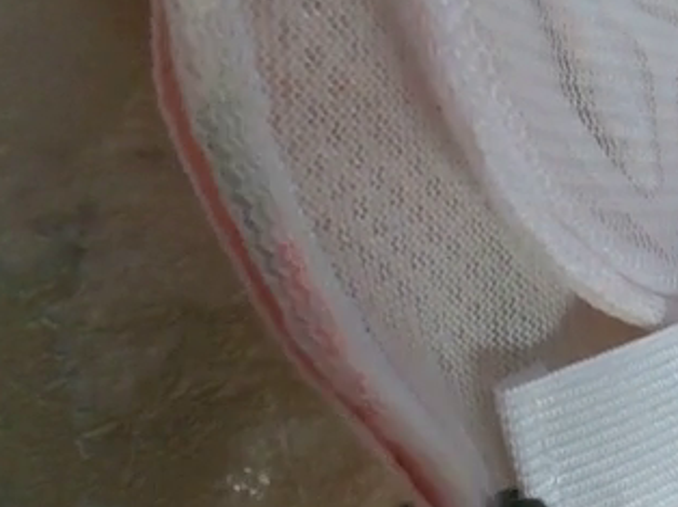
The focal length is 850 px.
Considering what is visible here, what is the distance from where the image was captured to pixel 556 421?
0.10 m

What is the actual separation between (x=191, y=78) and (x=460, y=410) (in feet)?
0.16

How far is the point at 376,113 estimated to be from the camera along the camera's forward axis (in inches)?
3.81

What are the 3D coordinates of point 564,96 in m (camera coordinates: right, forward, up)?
(0.032, 0.116, 0.022)

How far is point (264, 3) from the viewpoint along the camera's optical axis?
8.7cm

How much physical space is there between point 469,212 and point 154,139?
0.04 m

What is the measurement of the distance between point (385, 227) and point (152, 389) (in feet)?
0.10

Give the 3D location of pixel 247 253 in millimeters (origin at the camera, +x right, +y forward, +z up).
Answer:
(-9, 91, 0)

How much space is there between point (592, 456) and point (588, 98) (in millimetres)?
51

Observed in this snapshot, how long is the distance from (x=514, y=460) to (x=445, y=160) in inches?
1.44

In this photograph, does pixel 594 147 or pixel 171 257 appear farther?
pixel 594 147

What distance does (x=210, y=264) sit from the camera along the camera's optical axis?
9.9cm

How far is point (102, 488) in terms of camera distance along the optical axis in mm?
99

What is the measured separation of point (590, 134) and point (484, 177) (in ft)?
0.08

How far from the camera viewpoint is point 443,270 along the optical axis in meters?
0.10

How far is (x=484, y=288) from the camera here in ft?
0.34

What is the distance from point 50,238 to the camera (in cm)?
8.9

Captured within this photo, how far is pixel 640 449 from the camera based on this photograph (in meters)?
0.10

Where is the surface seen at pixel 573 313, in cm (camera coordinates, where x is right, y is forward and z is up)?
(3.1, 11.0, -0.8)
